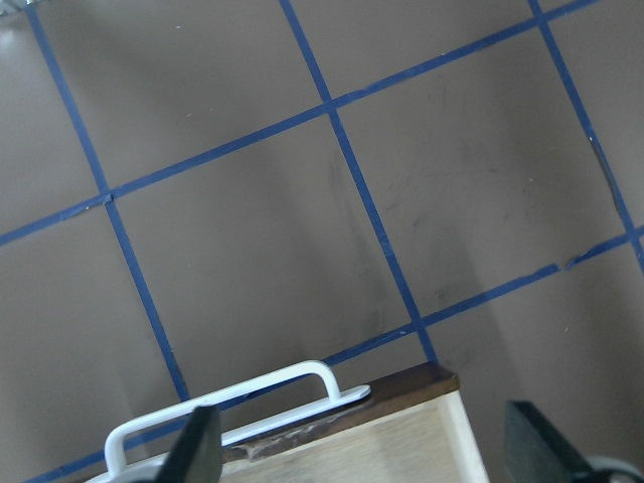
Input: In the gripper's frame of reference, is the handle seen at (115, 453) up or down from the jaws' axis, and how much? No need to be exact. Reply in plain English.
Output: In the end effector's frame, the vertical correction needed to align with the handle seen at (115, 453) is 10 centimetres down.
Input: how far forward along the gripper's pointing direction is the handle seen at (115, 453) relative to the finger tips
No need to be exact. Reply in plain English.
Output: Only counting the approach direction, the handle seen at (115, 453) is forward of the fingertip plane by 15 centimetres.
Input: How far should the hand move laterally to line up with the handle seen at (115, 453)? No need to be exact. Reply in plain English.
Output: The left-right offset of the handle seen at (115, 453) with respect to the end effector is 16 centimetres left.
